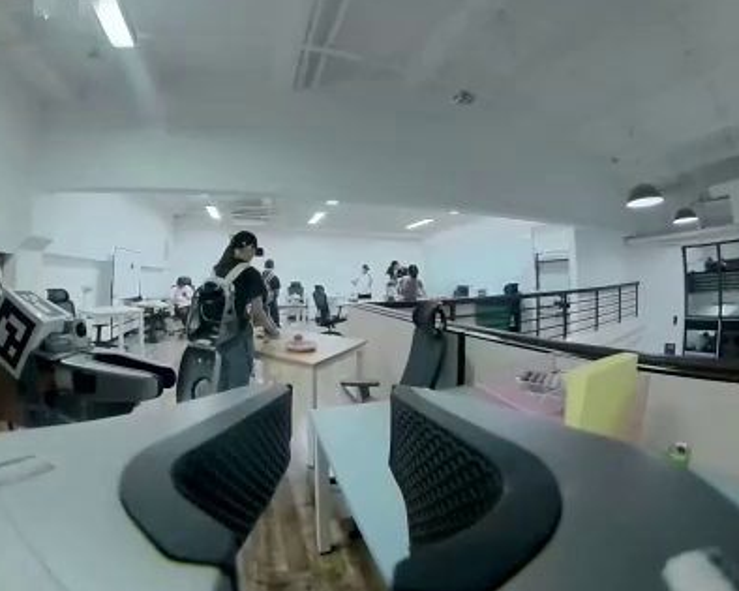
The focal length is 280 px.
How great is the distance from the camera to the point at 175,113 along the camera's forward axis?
2077 millimetres

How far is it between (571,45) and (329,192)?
116.54 inches

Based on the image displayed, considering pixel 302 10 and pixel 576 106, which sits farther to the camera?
pixel 576 106

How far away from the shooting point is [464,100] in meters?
2.12

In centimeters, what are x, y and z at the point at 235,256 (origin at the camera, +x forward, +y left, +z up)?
(168.0, 86.4, 23.9)

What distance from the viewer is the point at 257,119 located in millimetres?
2382

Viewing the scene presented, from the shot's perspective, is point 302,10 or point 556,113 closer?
point 302,10

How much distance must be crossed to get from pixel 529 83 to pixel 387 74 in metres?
1.71

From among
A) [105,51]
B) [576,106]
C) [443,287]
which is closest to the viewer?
[105,51]

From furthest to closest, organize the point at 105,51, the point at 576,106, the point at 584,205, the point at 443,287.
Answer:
the point at 443,287 > the point at 584,205 > the point at 576,106 > the point at 105,51

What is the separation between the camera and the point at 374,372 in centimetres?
238.1

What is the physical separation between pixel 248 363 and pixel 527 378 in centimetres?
159.0

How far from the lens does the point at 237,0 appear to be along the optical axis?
131.1 cm

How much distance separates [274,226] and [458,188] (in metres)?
3.16

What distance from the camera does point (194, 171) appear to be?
2231 mm

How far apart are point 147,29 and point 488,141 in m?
4.07

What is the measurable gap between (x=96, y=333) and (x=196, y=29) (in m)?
3.54

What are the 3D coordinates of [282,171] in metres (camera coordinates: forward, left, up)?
(2.534, 0.862, 1.224)

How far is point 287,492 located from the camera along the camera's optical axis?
152.1cm

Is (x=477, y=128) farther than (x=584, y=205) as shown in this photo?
No

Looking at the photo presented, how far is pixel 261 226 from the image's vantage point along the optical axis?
4.64 metres

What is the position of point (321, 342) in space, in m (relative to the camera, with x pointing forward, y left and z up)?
(2.257, 0.379, -0.382)

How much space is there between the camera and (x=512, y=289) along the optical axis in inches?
164.69
